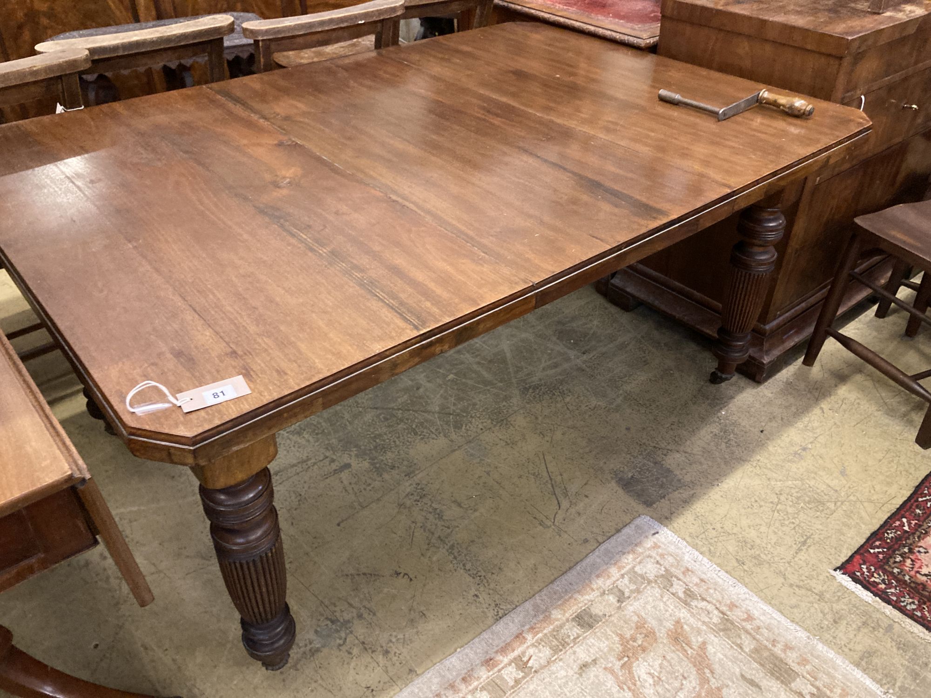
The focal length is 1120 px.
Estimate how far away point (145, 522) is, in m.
2.737
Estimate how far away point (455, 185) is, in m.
2.306
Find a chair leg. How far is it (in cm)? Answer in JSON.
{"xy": [832, 299], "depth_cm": 311.2}
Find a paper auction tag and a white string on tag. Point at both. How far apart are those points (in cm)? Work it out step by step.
Paper auction tag: pixel (213, 393), depth ≈ 180.2 cm
White string on tag: pixel (152, 404), depth ≈ 177.9 cm
Gap across the image ≈ 9.2 cm
Depth gap = 180.2 - 177.9 = 2.3 cm
Total distance = sqrt(gap across the image^2 + depth gap^2) = sqrt(9.2^2 + 2.3^2) = 9.5 cm
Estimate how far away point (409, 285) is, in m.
2.019
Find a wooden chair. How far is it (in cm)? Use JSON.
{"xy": [154, 46], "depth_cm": 267.0}
